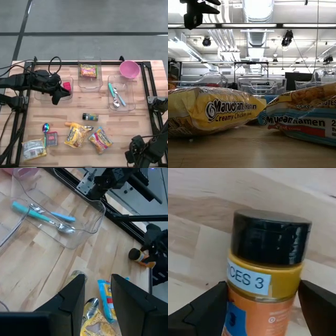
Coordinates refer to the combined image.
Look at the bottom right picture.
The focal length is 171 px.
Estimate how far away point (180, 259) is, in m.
0.13
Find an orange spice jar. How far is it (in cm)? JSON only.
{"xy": [264, 272], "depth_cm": 8.7}
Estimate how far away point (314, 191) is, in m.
0.12
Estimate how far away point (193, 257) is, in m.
0.13
